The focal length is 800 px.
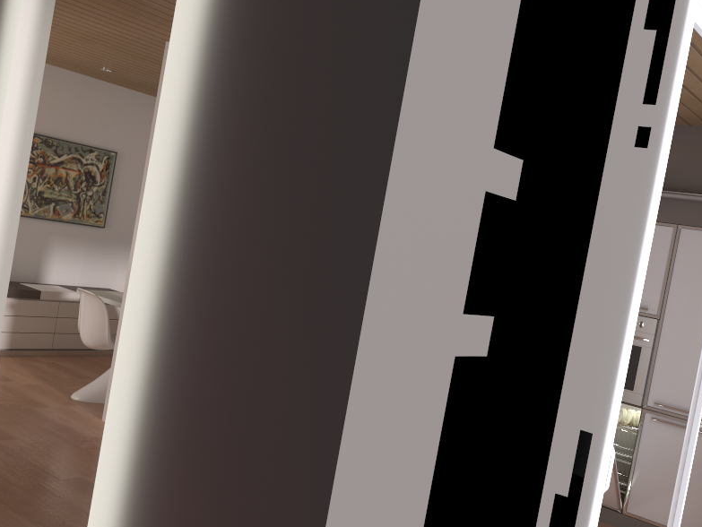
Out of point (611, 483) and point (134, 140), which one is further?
point (134, 140)

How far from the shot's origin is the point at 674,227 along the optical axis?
5.19 m

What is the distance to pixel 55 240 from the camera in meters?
7.93

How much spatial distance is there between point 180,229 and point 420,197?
0.58 meters

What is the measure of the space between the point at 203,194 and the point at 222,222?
0.09 metres

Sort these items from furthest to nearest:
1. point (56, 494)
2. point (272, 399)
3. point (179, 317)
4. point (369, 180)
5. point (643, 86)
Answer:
1. point (56, 494)
2. point (643, 86)
3. point (179, 317)
4. point (272, 399)
5. point (369, 180)

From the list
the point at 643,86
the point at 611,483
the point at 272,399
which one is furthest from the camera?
the point at 611,483

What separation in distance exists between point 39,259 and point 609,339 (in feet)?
21.9

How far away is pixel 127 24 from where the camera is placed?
5235 mm

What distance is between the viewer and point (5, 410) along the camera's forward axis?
549cm

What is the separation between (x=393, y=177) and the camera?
1431 mm

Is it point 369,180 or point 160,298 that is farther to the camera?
point 160,298

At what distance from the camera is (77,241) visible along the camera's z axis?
8120 mm

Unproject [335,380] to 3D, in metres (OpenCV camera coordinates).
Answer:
(-0.03, 0.21, 1.46)

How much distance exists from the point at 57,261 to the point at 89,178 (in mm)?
887

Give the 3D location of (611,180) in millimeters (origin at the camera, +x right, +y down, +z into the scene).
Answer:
(723, -230, 2197)

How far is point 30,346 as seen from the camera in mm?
7319

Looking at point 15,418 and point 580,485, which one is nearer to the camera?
point 580,485

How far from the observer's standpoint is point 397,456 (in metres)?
1.59

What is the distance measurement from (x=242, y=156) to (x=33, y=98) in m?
1.04

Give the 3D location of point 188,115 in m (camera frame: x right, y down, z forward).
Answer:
(-0.36, -0.33, 1.79)

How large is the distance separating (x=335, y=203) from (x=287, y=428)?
0.44 meters

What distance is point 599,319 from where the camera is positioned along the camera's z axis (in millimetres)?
2287
